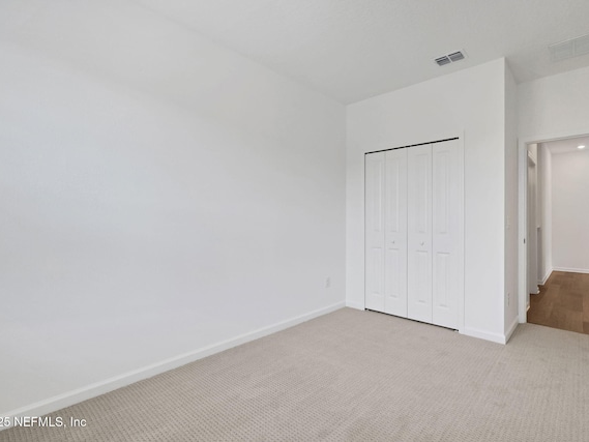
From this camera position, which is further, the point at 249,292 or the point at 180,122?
the point at 249,292

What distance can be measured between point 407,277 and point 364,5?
9.16 feet

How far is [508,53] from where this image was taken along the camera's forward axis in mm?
2845

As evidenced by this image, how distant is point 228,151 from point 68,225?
1.38m

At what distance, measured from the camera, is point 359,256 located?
414 cm

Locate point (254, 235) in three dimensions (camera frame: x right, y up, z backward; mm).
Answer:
(-401, -146, -3128)

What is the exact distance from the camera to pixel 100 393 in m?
2.17

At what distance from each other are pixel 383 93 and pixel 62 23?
3.17m

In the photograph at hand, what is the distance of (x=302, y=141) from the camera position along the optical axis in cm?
365

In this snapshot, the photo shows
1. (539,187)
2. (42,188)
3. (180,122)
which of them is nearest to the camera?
(42,188)

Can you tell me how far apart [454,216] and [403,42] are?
180 cm

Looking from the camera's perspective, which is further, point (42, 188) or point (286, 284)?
point (286, 284)

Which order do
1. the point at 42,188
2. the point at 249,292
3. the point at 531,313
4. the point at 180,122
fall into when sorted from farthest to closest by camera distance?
1. the point at 531,313
2. the point at 249,292
3. the point at 180,122
4. the point at 42,188

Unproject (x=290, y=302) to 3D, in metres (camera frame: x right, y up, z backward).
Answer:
(-0.04, -0.92, -3.49)

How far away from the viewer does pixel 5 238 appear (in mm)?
1848

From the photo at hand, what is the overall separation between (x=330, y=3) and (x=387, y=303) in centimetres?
320

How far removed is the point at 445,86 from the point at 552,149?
4.76 meters

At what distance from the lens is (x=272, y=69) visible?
10.8 ft

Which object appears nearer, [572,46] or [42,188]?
[42,188]

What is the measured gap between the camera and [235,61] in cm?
297

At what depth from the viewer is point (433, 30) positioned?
2.53 m

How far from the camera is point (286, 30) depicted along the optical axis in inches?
103

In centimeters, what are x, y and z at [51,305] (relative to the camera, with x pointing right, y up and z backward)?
(-153, -53, -200)
